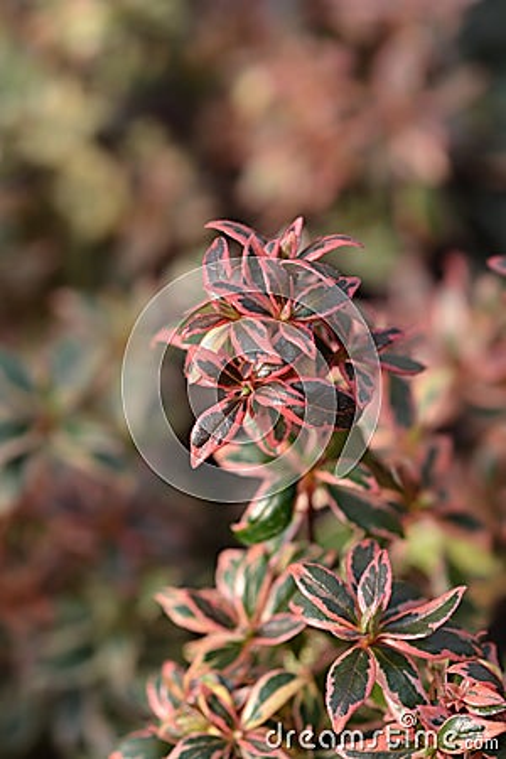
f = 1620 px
Going straight from the rosette of leaves at (376, 629) to the variegated leaf at (439, 645) covers 2 centimetres.
To grasp the rosette of leaves at (376, 629), the gripper must open about 5 centimetres.
